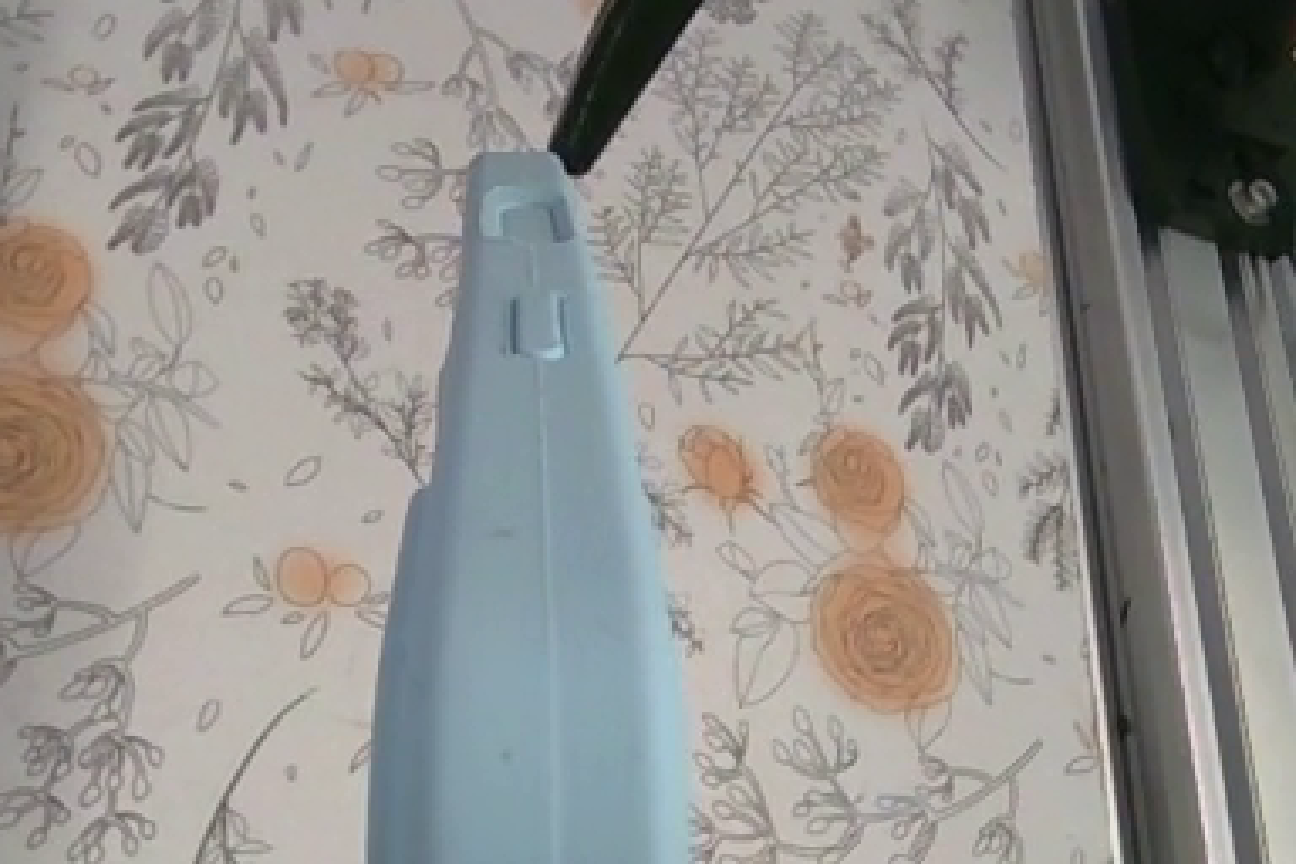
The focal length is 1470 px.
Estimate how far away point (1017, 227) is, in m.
0.427
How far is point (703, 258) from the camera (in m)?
0.381
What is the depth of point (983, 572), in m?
0.367
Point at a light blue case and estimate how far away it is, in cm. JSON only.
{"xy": [528, 842], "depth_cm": 6.2}
